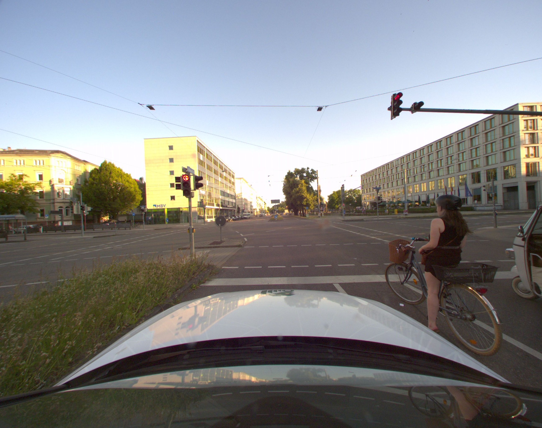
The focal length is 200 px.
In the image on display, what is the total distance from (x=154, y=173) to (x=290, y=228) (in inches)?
1929

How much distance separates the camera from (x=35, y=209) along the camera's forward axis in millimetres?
41689

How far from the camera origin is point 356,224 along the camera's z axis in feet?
68.8

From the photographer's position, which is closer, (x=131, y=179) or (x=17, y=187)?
(x=17, y=187)

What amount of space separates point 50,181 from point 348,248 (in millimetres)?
63307

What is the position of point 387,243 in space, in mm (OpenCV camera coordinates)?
(1910, 511, 3438)

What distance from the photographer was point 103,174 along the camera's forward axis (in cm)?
4627

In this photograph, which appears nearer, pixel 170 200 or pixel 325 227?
pixel 325 227

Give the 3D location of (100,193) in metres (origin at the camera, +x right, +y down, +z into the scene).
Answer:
(-37.20, -4.14, 43.30)

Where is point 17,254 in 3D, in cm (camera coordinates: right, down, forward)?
(-1526, 245, 1203)

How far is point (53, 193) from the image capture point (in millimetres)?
44052

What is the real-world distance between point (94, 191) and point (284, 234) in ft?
160

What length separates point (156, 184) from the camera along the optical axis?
53671mm

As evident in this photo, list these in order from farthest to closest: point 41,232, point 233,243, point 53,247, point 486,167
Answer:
point 486,167 → point 41,232 → point 53,247 → point 233,243

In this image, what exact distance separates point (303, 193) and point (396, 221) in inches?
1414

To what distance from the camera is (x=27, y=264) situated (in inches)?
354

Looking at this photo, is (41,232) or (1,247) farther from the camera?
(41,232)

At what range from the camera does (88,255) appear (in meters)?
10.1

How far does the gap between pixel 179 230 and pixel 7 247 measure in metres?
12.7

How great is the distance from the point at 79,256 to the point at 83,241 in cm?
952

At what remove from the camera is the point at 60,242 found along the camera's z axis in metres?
16.8

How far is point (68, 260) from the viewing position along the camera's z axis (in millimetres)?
9207

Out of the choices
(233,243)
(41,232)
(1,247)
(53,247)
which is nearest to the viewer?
(233,243)
